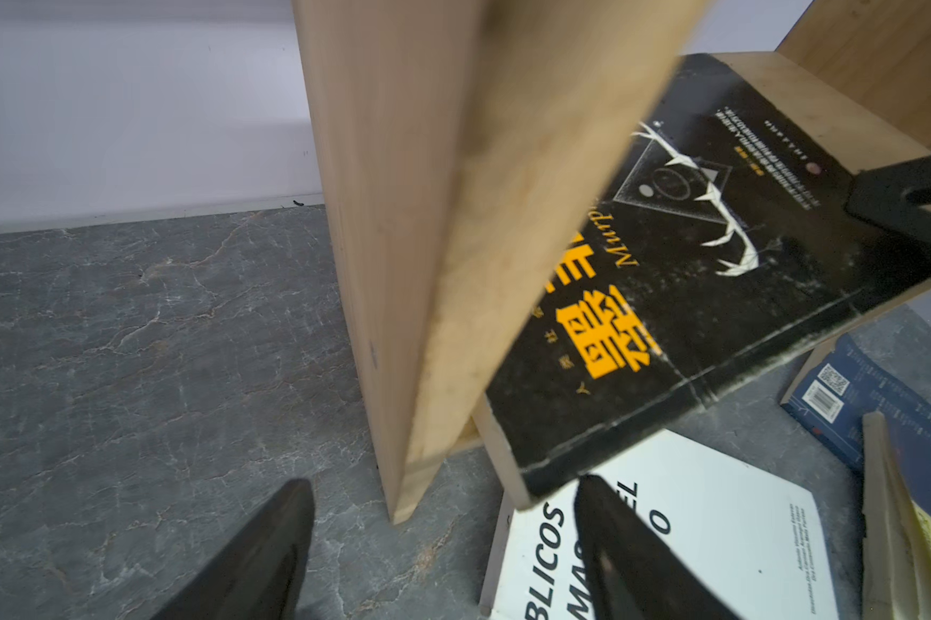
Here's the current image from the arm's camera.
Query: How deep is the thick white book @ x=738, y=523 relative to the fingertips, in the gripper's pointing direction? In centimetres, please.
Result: 10.0
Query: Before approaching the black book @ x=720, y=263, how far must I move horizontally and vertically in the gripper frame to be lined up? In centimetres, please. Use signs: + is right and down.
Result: (+10.4, -3.9)
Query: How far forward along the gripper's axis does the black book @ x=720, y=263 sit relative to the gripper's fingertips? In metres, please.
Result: 0.059
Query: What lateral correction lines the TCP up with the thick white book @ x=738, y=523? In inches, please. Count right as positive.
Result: +8.7
